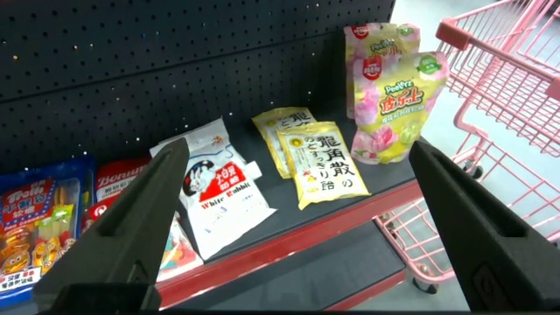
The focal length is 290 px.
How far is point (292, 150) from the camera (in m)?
0.545
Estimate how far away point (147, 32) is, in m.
0.449
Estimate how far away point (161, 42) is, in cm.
46.6
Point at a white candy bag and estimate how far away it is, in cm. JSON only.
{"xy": [220, 196], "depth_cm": 46.4}
